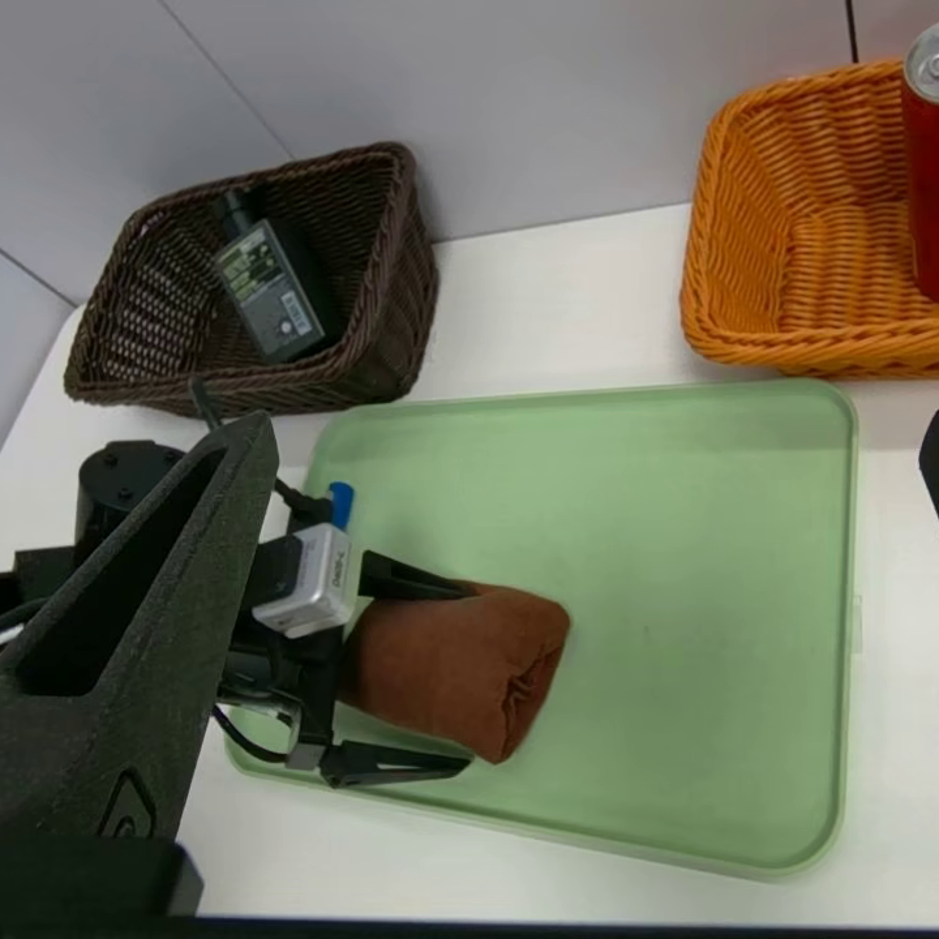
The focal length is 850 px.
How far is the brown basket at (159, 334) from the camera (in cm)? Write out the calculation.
Real span ≈ 29.4 cm
Edges: (78, 327), (433, 263)
Span in the image = √((433 − 78)² + (327 − 263)²) = 361 px
Depth = focal length × real span ÷ span in the image = 850 × 29.4 ÷ 361 = 69.2 cm
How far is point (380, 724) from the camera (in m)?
0.513
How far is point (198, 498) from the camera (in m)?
0.098
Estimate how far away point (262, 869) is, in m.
0.504
